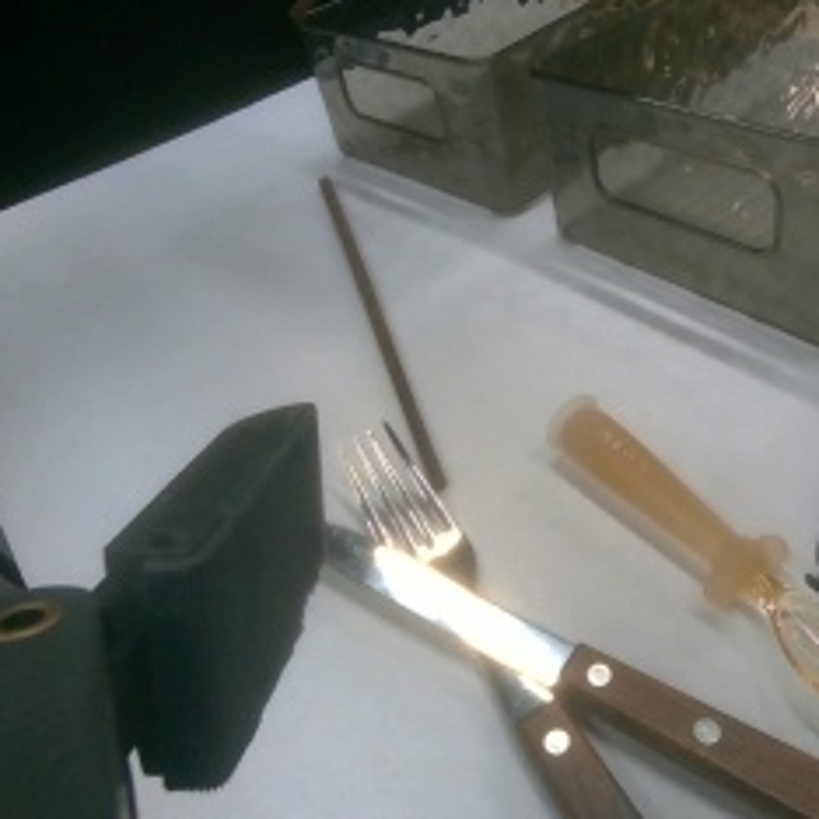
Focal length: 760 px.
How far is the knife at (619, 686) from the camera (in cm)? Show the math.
Actual span ≈ 1.3 cm
Edges: (604, 717), (629, 667)
Span in the image = √((629 − 604)² + (717 − 667)²) = 56 px
Distance = focal length × actual span ÷ span in the image = 760 × 1.3 ÷ 56 = 17.6 cm
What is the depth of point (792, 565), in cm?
20.9
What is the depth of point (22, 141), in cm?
112.6
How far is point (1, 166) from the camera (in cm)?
112.9
